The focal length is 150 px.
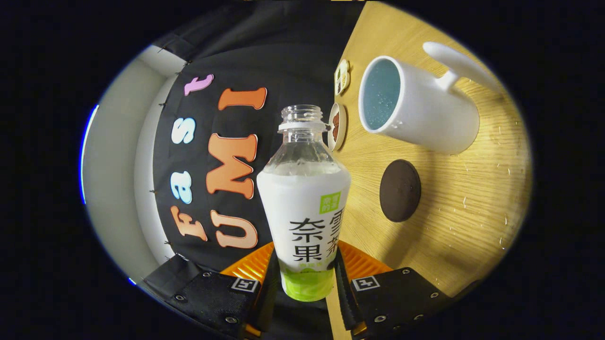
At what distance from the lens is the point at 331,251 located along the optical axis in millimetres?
102

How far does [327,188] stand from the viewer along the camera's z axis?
7.8cm

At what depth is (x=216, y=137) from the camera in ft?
2.227

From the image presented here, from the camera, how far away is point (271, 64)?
66.8 centimetres

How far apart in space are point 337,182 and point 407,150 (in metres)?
0.210

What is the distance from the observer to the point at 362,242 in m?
0.324

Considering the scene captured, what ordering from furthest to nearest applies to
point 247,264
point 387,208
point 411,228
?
point 387,208 → point 411,228 → point 247,264

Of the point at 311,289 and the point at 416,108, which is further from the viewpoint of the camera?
the point at 311,289

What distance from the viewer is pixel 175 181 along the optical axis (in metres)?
0.718

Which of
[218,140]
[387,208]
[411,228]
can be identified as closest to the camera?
[411,228]

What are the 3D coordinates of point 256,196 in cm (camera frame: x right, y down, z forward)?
(-23.7, 11.0, 70.9)

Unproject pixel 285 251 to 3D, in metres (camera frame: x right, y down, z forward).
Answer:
(-0.015, 0.061, 0.097)

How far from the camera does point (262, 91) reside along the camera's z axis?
2.223ft

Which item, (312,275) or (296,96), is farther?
(296,96)

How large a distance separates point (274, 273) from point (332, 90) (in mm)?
852

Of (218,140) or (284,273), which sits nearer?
(284,273)

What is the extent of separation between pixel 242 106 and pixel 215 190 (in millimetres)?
521

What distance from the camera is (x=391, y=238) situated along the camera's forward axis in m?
0.224

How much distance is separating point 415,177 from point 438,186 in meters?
0.043

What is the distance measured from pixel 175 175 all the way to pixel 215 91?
640 mm

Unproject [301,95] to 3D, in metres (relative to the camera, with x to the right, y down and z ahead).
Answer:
(-0.026, -0.465, 0.681)

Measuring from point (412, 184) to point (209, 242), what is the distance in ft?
3.378

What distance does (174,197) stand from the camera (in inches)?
28.86
